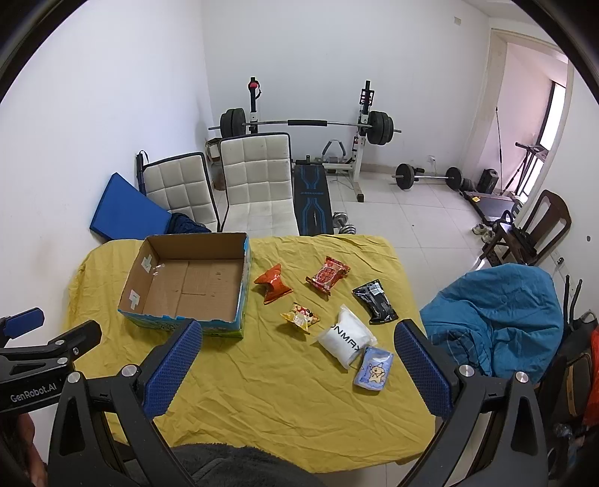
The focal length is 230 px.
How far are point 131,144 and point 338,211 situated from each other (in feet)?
5.501

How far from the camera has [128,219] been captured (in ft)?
2.808

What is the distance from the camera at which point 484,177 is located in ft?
7.291

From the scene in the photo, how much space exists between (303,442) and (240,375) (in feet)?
0.707

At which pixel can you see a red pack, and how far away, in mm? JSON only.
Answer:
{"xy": [328, 276], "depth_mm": 640}

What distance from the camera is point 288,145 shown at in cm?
116.7

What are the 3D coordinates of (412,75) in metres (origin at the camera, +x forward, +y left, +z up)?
(1.522, -1.125, 1.760)

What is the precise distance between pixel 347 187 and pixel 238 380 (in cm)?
214.5

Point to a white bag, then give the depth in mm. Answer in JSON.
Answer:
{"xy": [346, 339], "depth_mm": 491}

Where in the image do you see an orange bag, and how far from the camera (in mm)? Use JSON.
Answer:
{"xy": [273, 287], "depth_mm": 595}

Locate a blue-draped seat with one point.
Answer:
[498, 310]

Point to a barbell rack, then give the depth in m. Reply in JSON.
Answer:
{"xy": [303, 123], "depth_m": 1.745}

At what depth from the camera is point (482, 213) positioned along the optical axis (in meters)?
1.973

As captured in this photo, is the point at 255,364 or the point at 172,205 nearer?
the point at 255,364

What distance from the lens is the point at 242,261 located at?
67.9cm

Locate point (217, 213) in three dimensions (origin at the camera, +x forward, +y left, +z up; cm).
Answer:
(126.9, 46.6, 24.3)

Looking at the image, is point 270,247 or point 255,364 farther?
point 270,247

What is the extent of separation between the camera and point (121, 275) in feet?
2.053

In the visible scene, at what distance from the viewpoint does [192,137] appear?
5.278 ft

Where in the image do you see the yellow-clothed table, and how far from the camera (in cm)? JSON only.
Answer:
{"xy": [269, 374], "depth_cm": 48.0}

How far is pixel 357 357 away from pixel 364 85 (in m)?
2.244

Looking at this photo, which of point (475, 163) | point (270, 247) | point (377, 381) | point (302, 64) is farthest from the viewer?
point (475, 163)

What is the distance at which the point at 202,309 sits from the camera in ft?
1.886
